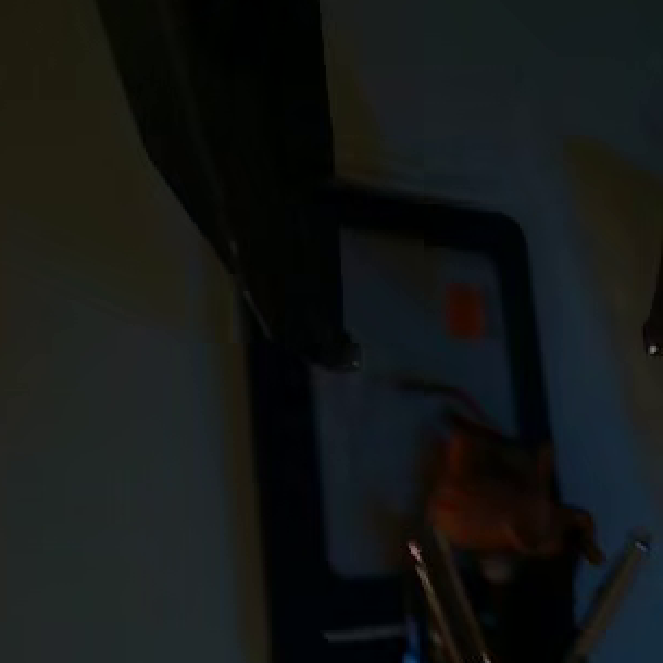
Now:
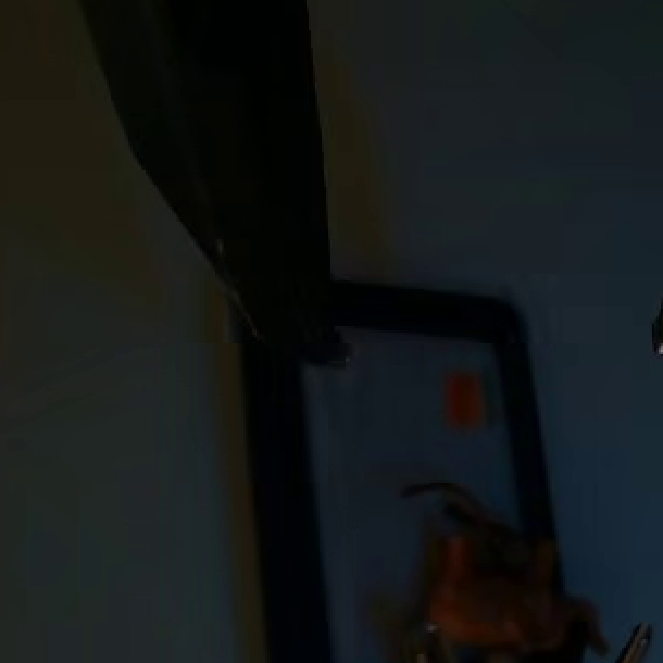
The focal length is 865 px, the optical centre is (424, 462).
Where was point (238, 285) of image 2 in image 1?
on the gripper
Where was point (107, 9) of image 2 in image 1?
on the gripper
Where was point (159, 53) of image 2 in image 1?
on the gripper
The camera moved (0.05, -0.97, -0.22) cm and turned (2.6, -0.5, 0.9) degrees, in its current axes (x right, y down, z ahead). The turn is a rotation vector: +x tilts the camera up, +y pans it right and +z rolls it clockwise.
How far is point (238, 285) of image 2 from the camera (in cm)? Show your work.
In image 1: it moves with the camera, so can't triangulate
Depth by eye ≈ 8.5 cm
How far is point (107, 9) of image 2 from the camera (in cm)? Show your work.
In image 1: it moves with the camera, so can't triangulate
Depth by eye ≈ 6.4 cm
